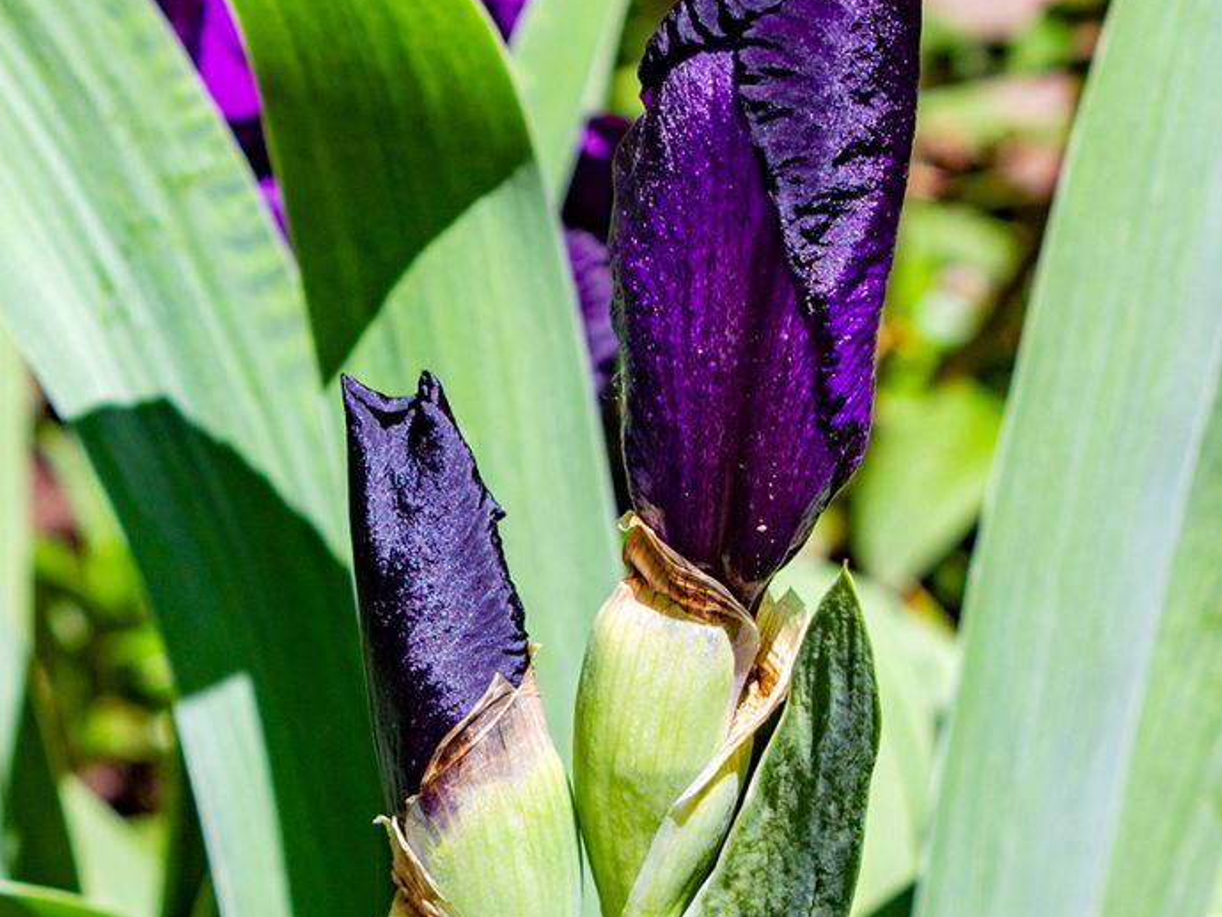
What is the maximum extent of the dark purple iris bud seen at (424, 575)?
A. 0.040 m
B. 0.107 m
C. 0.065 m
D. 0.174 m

A.

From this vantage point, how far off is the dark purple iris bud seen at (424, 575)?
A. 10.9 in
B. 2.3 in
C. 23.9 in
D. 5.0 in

A.

